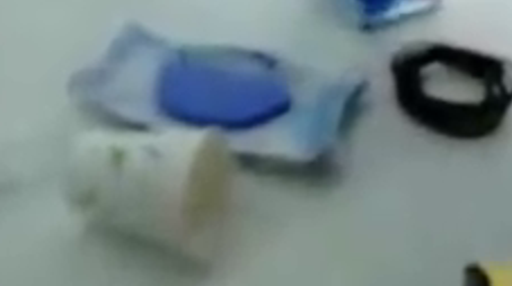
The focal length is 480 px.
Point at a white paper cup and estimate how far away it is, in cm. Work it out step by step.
Position in the image: (149, 185)
Opposite edges: (144, 238), (151, 133)
Size in pixels = sqrt((151 - 144)**2 + (238 - 133)**2) = 105 px
True size ~ 5.6 cm
Distance = focal length * true size / size in pixels = 480 * 5.6 / 105 = 25.6 cm
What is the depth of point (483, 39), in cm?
42.9
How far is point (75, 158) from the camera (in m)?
0.262
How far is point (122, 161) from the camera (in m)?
0.245
